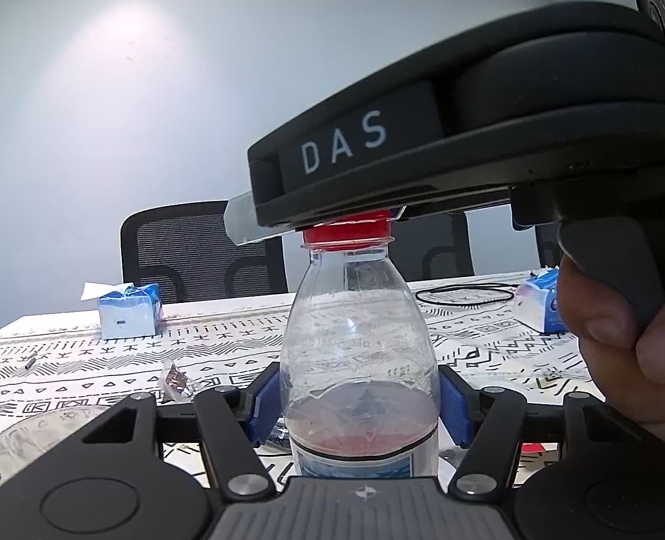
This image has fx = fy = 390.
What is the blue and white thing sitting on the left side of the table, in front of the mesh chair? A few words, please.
a pack of tissues
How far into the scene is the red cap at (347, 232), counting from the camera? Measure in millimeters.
~125 millimeters
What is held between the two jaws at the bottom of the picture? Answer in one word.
Bottle
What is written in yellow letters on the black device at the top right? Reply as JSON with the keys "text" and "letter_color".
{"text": "DAS", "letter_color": "white, not yellow"}
